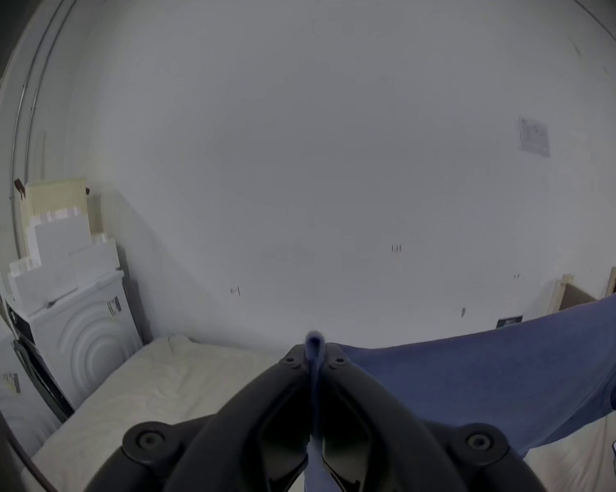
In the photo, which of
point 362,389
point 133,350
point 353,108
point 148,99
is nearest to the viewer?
point 362,389

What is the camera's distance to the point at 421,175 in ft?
2.421

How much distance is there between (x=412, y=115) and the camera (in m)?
0.691

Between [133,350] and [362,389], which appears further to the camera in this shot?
[133,350]

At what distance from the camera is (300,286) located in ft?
2.953

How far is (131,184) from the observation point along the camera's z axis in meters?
0.921

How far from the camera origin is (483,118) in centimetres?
63.8

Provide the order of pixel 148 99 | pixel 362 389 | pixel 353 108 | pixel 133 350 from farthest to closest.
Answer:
pixel 133 350, pixel 148 99, pixel 353 108, pixel 362 389

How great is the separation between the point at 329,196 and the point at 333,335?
0.571 m

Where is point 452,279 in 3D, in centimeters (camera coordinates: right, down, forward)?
(57.7, 13.6, 80.4)

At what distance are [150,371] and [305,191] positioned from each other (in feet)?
3.116

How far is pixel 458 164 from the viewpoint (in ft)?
2.310

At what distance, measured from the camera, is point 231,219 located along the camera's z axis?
0.879 m

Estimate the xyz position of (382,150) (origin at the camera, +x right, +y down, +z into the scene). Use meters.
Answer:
(0.259, -0.336, 0.740)

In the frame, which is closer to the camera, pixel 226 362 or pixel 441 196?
pixel 441 196

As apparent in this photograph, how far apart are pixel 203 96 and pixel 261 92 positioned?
0.262 m

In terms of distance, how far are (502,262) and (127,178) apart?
1790 mm

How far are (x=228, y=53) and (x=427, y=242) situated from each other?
44.17 inches

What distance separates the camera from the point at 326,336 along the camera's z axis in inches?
36.83

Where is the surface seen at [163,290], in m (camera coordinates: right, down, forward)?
(-0.736, 0.225, 1.023)

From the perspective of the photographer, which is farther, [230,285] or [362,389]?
[230,285]

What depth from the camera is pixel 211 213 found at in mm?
886

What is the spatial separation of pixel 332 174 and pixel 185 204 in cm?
62.6
